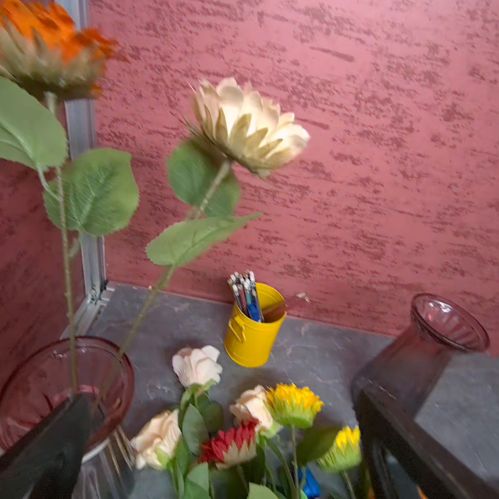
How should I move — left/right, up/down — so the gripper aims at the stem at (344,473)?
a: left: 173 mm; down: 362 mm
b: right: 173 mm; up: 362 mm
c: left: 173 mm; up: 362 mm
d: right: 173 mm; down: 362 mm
d
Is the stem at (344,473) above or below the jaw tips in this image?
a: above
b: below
b
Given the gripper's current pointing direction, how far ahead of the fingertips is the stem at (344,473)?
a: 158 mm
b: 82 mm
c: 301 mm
a
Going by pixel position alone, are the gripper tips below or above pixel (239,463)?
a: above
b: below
a
